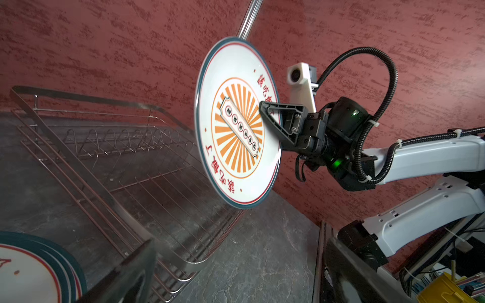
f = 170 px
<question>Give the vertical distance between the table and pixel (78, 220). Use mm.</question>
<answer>approximately 0 millimetres</answer>
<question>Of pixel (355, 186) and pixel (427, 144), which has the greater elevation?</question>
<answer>pixel (427, 144)</answer>
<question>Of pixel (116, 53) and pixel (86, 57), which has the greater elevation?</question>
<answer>pixel (116, 53)</answer>
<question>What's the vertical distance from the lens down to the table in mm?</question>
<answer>approximately 276 millimetres</answer>
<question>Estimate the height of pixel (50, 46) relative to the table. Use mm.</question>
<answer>approximately 149 millimetres</answer>
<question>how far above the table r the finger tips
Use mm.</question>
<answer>approximately 206 millimetres</answer>
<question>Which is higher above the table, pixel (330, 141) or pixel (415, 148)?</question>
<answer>pixel (415, 148)</answer>
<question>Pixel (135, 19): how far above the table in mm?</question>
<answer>approximately 290 millimetres</answer>
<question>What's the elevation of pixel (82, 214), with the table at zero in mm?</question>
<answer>approximately 0 millimetres</answer>
